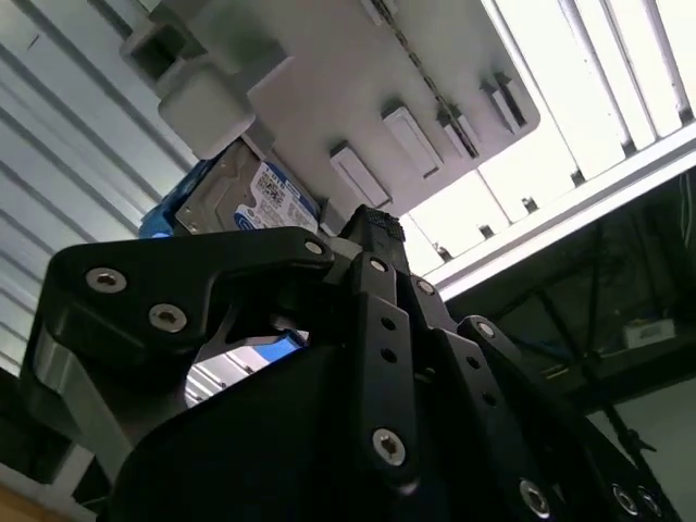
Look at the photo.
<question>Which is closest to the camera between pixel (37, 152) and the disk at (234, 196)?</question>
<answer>The disk at (234, 196) is closest.</answer>
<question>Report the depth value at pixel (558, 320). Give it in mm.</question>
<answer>Looks like 1220 mm.</answer>
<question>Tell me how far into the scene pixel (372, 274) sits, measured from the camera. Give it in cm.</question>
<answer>Depth: 11.3 cm.</answer>
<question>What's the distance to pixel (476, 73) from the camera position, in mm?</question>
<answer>It's 285 mm away.</answer>
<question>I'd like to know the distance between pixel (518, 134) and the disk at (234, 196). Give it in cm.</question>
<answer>Approximately 18.7 cm.</answer>
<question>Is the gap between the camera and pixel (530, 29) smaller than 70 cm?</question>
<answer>yes</answer>
